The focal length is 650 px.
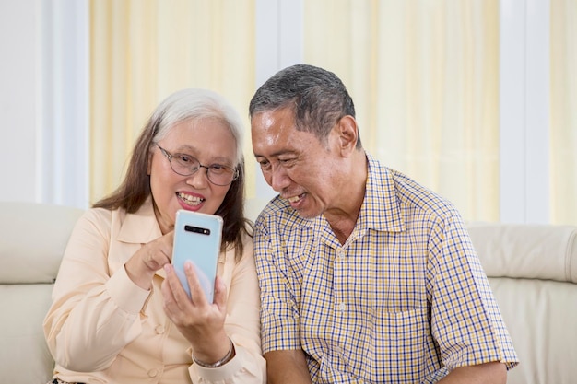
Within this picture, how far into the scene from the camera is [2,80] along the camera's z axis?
3.24 metres

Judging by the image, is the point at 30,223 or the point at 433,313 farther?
the point at 30,223

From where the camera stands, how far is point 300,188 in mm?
1572

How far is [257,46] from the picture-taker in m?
3.41

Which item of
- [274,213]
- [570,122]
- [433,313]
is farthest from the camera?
[570,122]

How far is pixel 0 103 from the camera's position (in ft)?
10.6

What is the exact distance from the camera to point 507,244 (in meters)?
2.08

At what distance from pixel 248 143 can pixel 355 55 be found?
71 centimetres

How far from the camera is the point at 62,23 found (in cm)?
345

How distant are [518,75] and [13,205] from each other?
2391 millimetres

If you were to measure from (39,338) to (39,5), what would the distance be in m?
2.02

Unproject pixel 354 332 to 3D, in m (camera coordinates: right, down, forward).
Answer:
(0.16, 0.35, 1.60)

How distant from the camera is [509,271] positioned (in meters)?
2.06

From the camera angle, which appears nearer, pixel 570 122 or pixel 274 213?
pixel 274 213

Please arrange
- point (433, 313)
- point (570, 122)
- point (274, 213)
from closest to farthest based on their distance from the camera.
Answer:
point (433, 313) → point (274, 213) → point (570, 122)

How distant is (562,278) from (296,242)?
0.87 metres

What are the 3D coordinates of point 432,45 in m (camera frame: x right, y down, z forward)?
(0.73, -0.74, 3.28)

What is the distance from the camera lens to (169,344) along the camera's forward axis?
1610 mm

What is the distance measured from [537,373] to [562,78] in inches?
69.7

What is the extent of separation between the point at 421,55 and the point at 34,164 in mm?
2036

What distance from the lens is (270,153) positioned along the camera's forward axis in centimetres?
153

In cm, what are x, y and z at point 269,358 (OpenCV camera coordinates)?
(-5, 42, 163)
